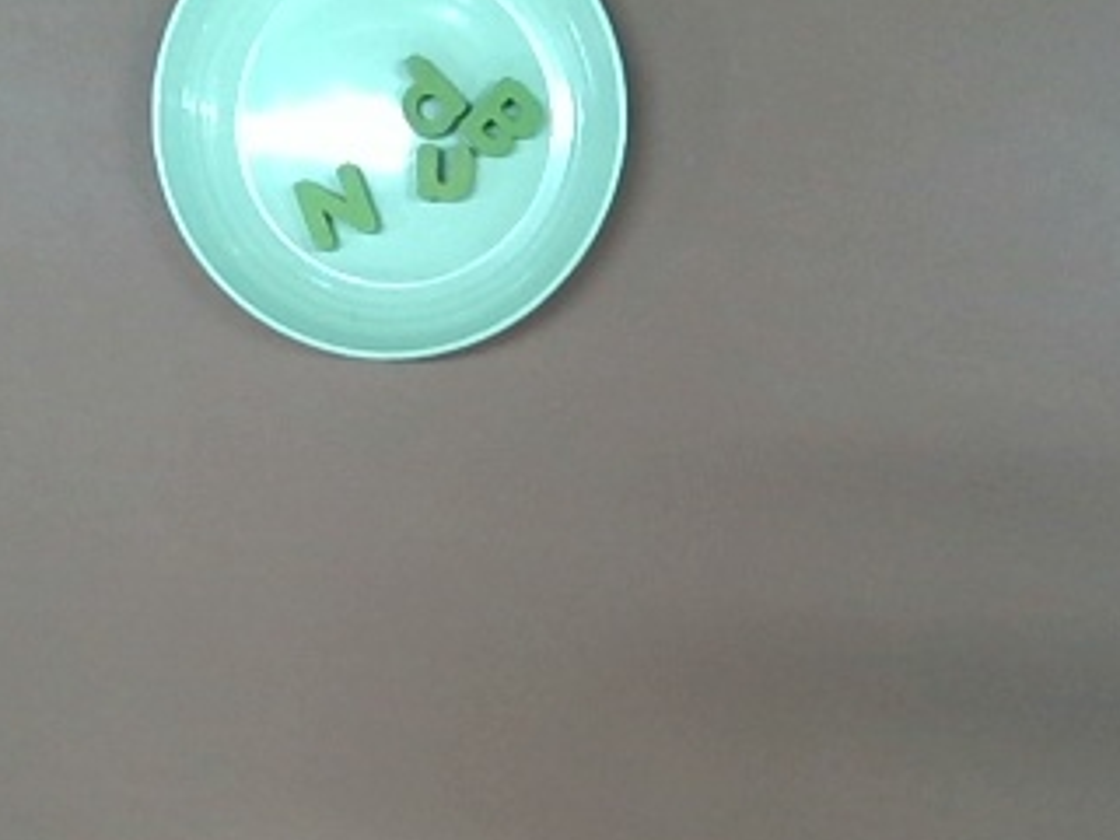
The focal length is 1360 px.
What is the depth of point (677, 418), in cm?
60.1
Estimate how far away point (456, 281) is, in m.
0.594
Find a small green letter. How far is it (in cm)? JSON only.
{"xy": [330, 208], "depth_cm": 59.3}
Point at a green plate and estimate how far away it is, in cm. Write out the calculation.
Position in the image: (393, 103)
Edges: (155, 115), (624, 115)
Span in pixels = 624 - 155 = 469 px
Real span ≈ 19.8 cm
Depth = focal length * real span / span in pixels = 1360 * 19.8 / 469 = 57.4 cm
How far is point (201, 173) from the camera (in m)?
0.583
